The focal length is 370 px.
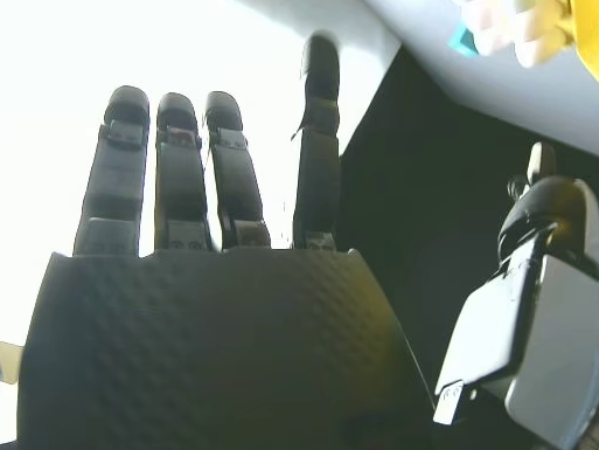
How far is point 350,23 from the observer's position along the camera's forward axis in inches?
21.61

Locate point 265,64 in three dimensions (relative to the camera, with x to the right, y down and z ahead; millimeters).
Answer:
(-46, -217, 507)

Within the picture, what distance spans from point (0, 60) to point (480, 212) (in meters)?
0.795

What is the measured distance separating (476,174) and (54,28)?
2.403ft

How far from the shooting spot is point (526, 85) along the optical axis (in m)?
0.515

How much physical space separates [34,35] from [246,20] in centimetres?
23.1

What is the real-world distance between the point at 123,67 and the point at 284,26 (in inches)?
8.30

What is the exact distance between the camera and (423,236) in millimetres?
783

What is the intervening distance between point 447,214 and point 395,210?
0.363ft

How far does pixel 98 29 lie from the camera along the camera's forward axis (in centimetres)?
38.7

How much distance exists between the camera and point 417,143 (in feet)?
2.505

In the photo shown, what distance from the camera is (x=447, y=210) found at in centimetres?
77.2

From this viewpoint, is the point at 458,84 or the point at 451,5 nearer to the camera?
the point at 451,5

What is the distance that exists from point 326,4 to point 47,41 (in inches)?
13.55

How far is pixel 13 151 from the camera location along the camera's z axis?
0.398m

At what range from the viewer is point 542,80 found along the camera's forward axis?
1.552 ft

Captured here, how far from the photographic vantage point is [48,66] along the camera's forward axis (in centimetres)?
38.1

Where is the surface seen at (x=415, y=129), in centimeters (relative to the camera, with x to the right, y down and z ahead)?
(23.7, -19.7, 75.9)

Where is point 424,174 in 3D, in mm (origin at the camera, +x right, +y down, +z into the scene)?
(260, -104, 768)

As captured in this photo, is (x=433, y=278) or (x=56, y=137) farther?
(x=433, y=278)

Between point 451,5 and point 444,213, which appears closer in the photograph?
point 451,5
